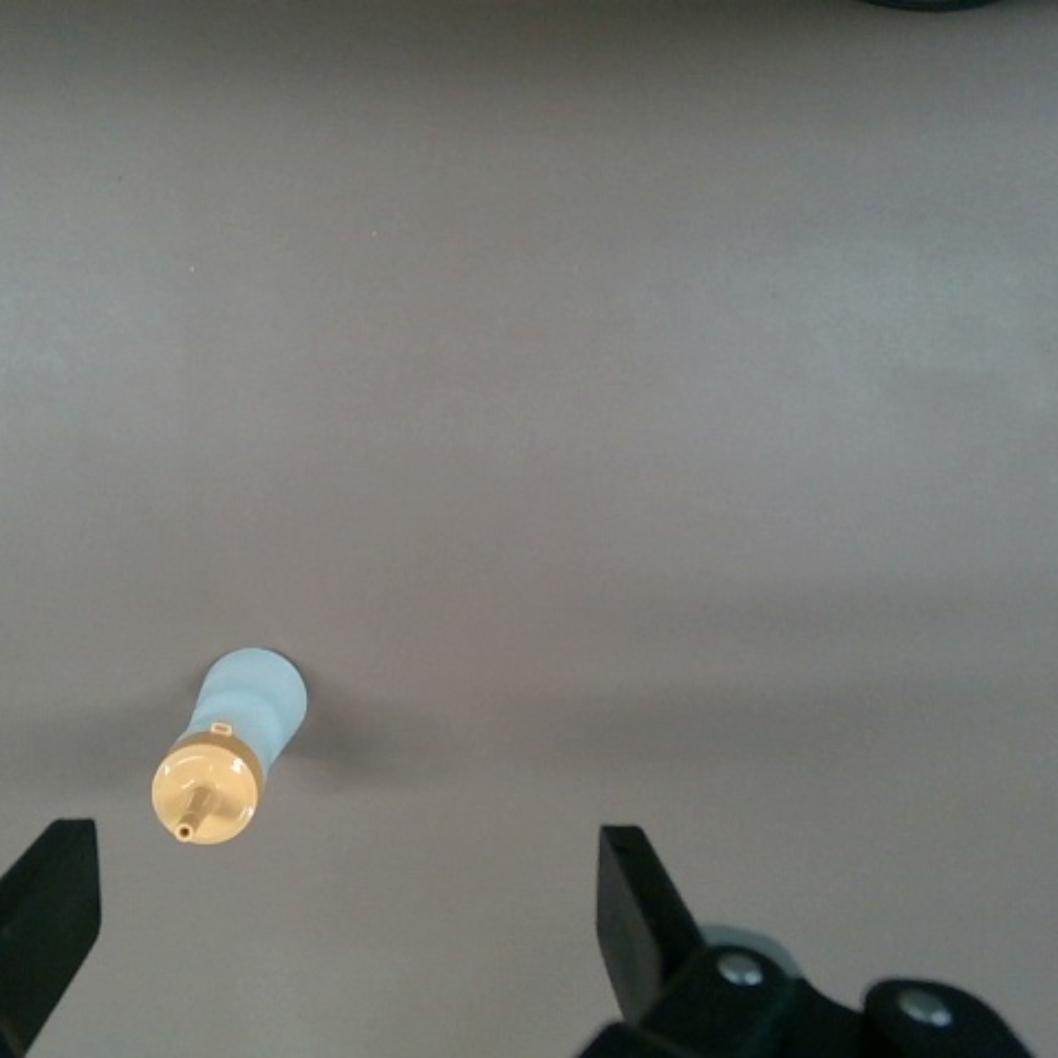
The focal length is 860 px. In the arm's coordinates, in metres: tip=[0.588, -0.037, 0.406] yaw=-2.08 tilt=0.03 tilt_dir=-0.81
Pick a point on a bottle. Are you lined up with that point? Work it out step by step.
Bottle: at (230, 752)
Going straight down, the gripper lands at: (384, 568)
Offset right in the image ≈ -0.075 m
Offset up in the image ≈ -0.071 m
Image right, in the arm's axes = (cos(yaw), sin(yaw)) = (cos(-2.08), sin(-2.08)) = (-0.487, -0.873)
Image up, in the arm's axes = (-sin(yaw), cos(yaw)) = (0.873, -0.487)
Move = offset right × image right + offset up × image up = -0.075 × (-0.487, -0.873) + (-0.071) × (0.873, -0.487) = (-0.025, 0.100) m
Goal = tip + move = (0.588, -0.037) + (-0.025, 0.100) = (0.563, 0.063) m
Distance to move = √((-0.025)² + 0.100²) = 0.103 m
Lined up (within 0.02 m)? 0.103 ≥ 0.02, so no
